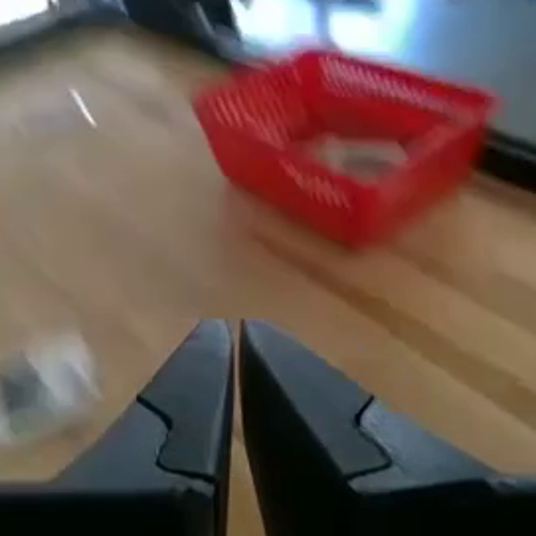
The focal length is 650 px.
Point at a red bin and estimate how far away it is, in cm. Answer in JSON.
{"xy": [319, 93], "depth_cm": 44.8}
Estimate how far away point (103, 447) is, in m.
0.064
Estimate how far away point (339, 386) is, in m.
0.078
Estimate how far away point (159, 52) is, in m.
0.637
